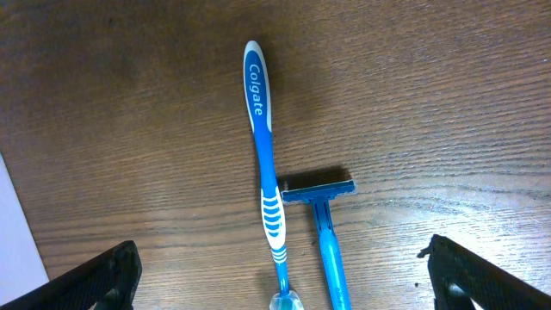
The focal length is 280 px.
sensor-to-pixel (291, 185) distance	16.7 cm.
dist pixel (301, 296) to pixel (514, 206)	13.5 cm.
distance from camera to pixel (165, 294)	20.2 cm.
